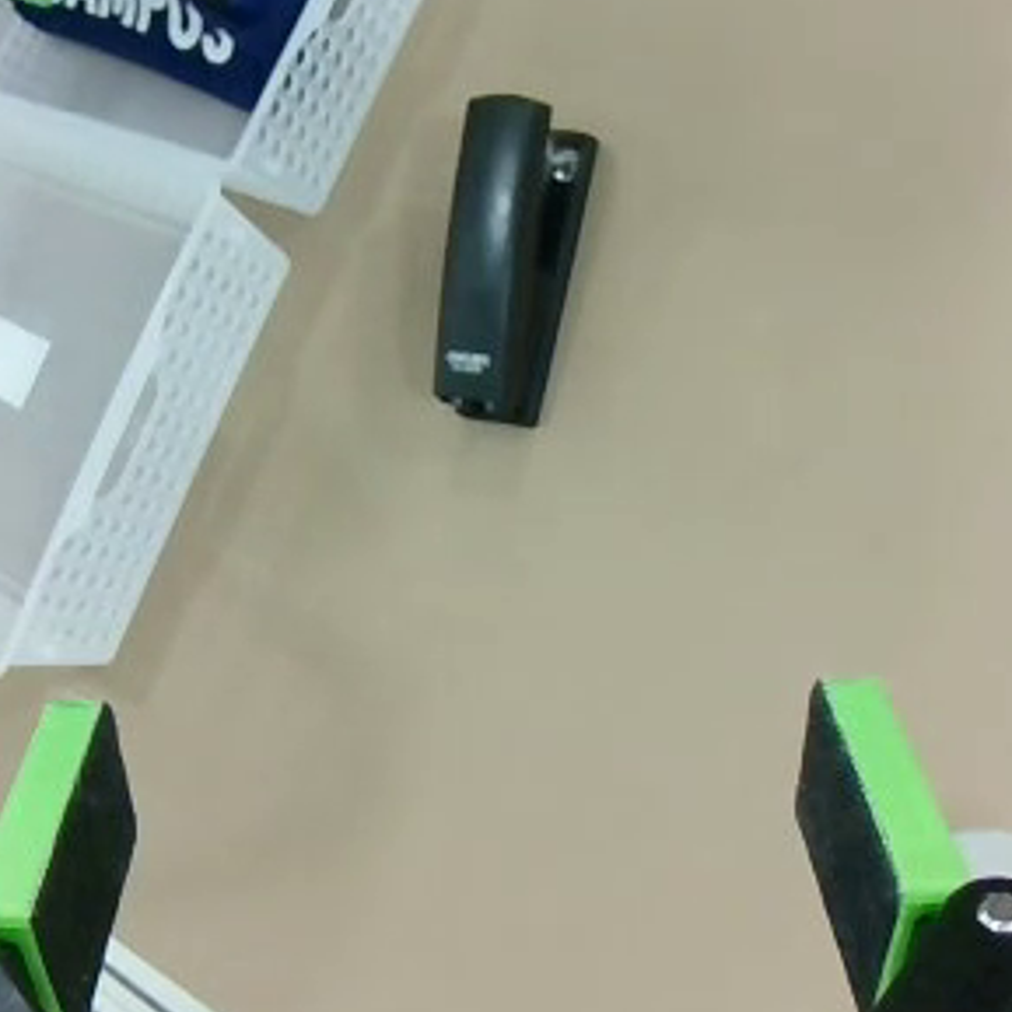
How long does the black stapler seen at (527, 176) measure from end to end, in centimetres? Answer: The length of the black stapler seen at (527, 176) is about 11.6 cm.
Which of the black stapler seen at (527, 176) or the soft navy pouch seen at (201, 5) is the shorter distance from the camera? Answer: Of the soft navy pouch seen at (201, 5) and the black stapler seen at (527, 176), the one nearer the lens is the black stapler.
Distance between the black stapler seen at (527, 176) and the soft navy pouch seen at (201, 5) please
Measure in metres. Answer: A string stretched from the black stapler seen at (527, 176) to the soft navy pouch seen at (201, 5) would measure 0.179 m.
